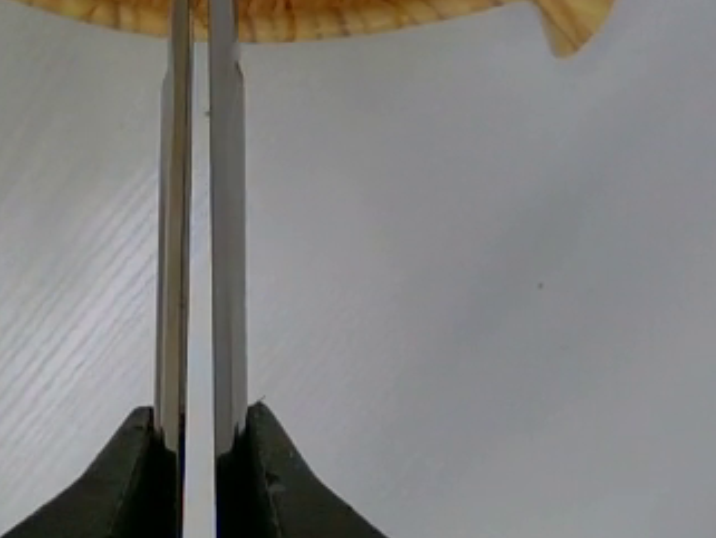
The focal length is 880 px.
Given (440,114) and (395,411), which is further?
(395,411)

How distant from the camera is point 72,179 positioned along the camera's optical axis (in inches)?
10.32

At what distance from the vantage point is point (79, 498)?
0.313 ft

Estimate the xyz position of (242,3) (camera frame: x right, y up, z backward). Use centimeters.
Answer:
(-3.2, 7.2, -23.8)

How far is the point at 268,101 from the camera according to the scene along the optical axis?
275 mm

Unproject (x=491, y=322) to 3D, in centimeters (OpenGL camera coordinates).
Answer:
(4.7, -1.9, -32.5)

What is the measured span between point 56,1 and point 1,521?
178mm

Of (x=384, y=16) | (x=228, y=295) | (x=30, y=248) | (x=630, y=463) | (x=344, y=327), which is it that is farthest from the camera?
(x=630, y=463)

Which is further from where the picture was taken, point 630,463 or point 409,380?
point 630,463

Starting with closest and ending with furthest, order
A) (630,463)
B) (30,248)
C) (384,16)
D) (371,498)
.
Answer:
(384,16) → (30,248) → (371,498) → (630,463)

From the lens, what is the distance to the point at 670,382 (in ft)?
1.18

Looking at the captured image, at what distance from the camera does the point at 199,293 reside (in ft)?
0.93

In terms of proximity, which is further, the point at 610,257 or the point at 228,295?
the point at 610,257

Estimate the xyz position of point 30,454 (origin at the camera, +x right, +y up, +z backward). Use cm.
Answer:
(-11.1, -6.3, -28.4)

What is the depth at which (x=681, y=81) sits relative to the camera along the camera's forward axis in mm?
320

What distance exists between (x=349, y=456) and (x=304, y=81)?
136mm

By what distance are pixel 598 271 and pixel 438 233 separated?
0.215ft

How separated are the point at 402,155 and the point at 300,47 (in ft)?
0.16

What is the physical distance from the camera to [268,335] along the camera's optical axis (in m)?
0.30

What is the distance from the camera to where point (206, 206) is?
27.8cm

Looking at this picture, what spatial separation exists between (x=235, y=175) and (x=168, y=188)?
22 mm

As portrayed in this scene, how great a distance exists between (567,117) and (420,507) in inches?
6.02

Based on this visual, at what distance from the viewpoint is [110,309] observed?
0.912ft
